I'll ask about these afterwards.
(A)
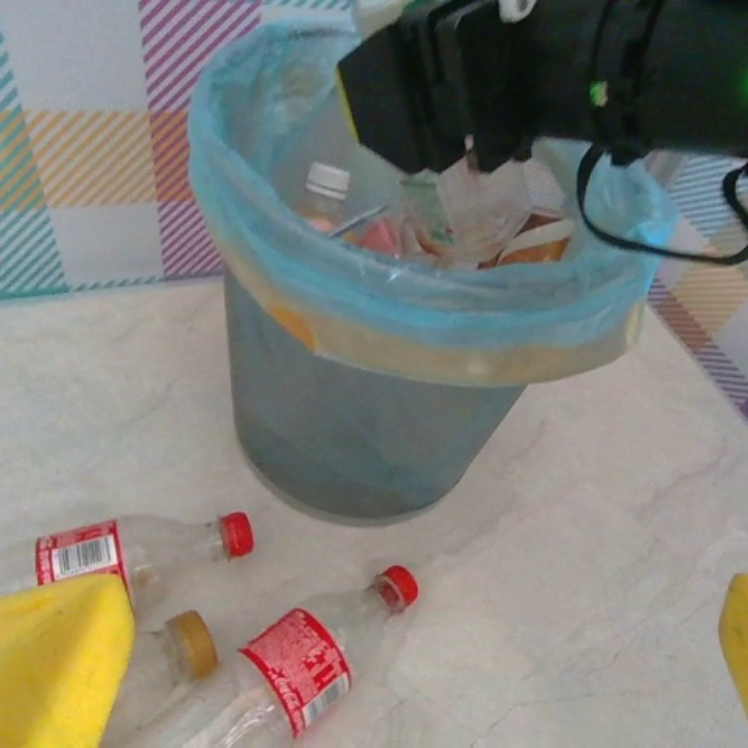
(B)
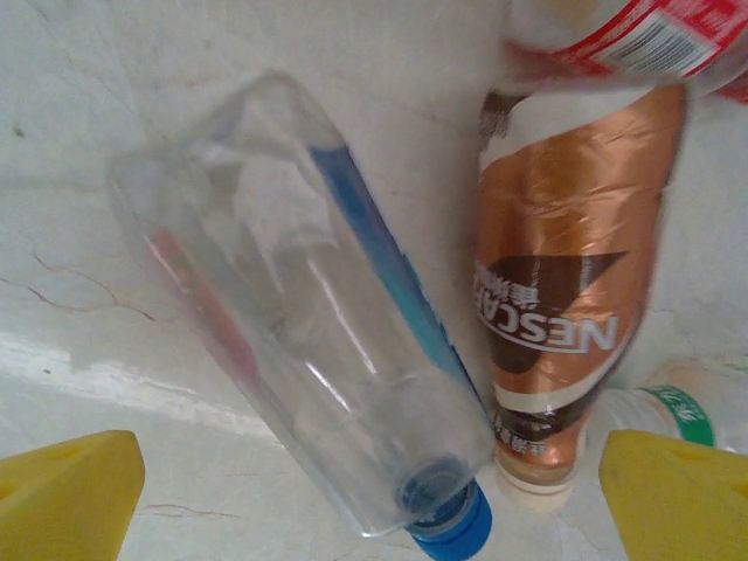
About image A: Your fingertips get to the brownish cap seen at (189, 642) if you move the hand 140 millimetres left, 234 millimetres down and 192 millimetres forward.
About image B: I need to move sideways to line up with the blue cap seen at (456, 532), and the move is 29 millimetres right.
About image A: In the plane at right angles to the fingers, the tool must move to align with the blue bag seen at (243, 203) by 80 millimetres left and 22 millimetres up.
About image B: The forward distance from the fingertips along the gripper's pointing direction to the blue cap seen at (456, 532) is 32 millimetres.
